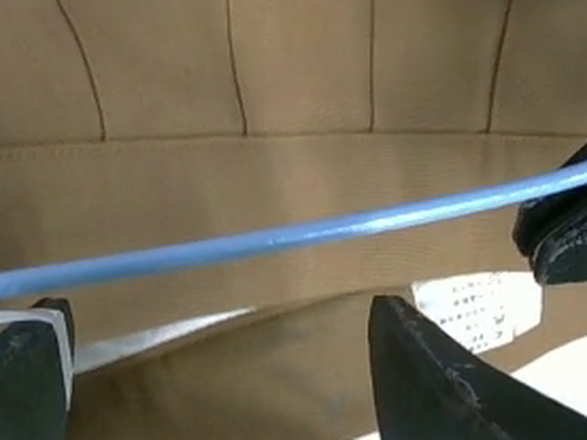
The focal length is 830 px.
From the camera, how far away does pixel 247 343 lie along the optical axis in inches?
9.51

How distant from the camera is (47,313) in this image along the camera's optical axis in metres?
0.13

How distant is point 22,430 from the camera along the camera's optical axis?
105 mm

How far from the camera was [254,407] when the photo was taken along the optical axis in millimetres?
244

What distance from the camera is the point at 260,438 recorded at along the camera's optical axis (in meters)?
0.25

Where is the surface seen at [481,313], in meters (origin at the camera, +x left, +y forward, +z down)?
(-0.060, 0.272, 0.030)

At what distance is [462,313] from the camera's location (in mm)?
270

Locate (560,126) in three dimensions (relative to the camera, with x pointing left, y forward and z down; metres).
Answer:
(-0.078, 0.250, -0.028)

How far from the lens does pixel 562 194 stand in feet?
0.53

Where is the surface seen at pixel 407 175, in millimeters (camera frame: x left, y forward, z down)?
(-31, 235, -12)

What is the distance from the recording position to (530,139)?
0.811 ft

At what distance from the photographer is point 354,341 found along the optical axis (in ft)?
0.82
